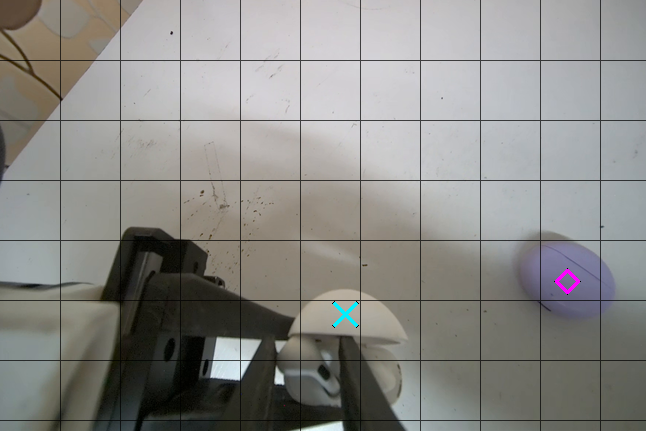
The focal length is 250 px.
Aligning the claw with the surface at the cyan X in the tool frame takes 1.6cm to the right and 1.2cm up.
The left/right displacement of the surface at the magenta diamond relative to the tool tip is 18.0cm to the right.
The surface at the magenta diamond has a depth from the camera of 16.9cm.
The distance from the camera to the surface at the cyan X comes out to 9.6cm.
